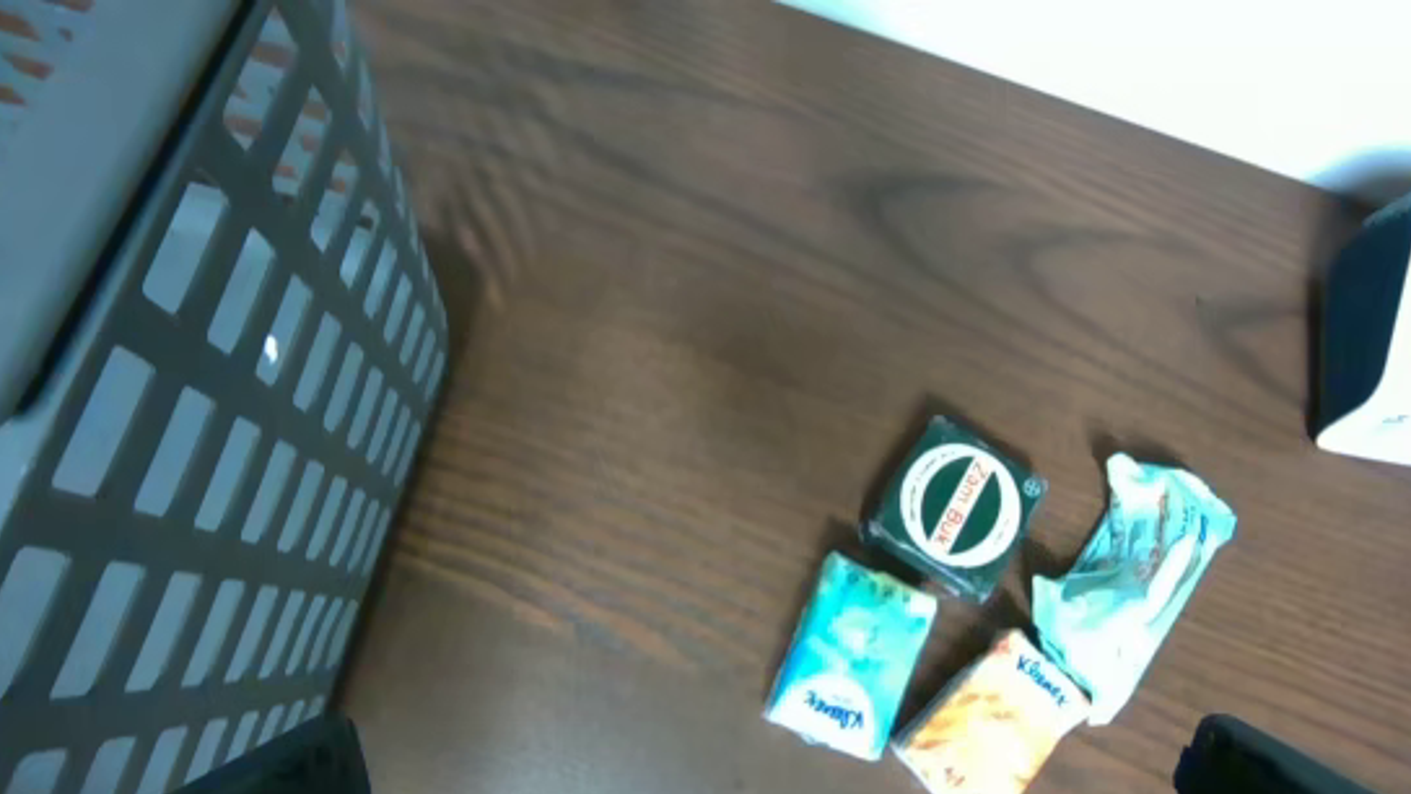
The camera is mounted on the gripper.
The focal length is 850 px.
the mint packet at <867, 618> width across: 5 cm
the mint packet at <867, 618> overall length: 8 cm
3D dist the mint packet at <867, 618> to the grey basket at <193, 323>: 27 cm
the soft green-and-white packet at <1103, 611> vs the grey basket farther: the soft green-and-white packet
